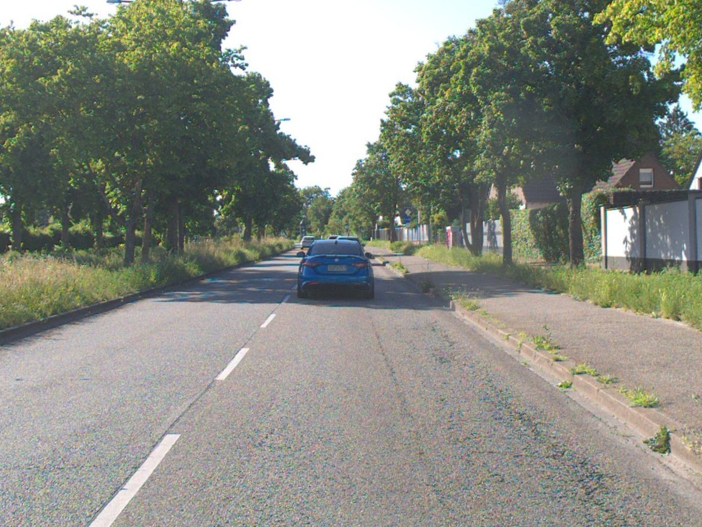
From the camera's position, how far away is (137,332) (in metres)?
16.6

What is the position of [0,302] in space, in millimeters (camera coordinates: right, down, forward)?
(-5709, 611, 16074)

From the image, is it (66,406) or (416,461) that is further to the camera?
(66,406)

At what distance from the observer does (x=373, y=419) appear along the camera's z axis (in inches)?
336

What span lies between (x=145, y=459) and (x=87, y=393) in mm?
3389

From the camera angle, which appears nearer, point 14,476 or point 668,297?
point 14,476

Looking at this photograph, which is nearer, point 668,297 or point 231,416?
point 231,416

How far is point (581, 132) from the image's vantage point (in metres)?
26.0

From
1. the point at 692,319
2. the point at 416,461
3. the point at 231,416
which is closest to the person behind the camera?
the point at 416,461

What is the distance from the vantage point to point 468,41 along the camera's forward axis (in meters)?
28.2

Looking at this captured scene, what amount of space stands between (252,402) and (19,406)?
219cm

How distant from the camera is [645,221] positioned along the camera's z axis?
28.5 meters

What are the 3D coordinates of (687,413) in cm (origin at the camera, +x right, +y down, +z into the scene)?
(278, 118, 808)

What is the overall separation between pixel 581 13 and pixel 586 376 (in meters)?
17.4

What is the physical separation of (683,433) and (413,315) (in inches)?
509

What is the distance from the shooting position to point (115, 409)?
9.08 metres

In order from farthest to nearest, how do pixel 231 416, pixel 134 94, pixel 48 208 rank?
pixel 48 208 → pixel 134 94 → pixel 231 416

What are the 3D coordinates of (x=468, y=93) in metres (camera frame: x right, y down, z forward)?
(3.21, -4.43, 26.49)

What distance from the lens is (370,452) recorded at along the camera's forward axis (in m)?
7.32

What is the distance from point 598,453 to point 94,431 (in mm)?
3994

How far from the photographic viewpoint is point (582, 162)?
25.5 m

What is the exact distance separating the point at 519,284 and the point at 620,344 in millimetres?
14657

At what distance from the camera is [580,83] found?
80.5ft
